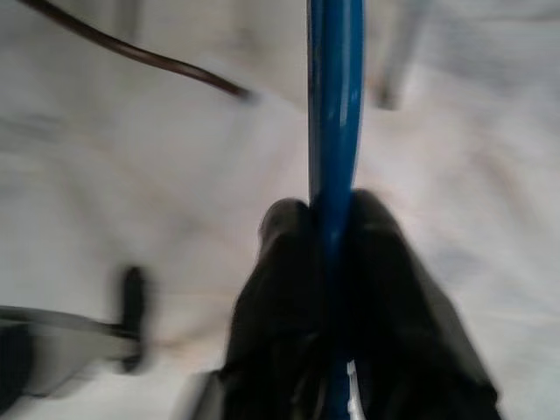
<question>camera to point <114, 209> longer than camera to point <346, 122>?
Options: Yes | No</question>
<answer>Yes</answer>
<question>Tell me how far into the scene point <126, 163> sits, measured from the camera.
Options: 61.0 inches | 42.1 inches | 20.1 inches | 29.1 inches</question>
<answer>29.1 inches</answer>
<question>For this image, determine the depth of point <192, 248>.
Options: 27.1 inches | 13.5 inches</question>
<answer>27.1 inches</answer>
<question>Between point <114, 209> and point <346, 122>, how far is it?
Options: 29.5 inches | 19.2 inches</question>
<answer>29.5 inches</answer>
